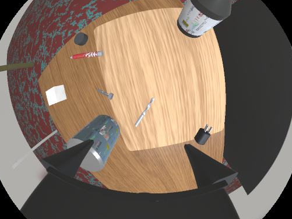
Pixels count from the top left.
Seen from the camera, the block at (x=56, y=94) lies at a depth of 173 mm.
Seen from the camera, the bolt at (x=109, y=96) lies at a depth of 190 mm.
Seen from the camera, the can at (x=102, y=142) lies at a depth of 146 mm.
Seen from the camera, the bottle at (x=198, y=20) lies at a depth of 90 mm.
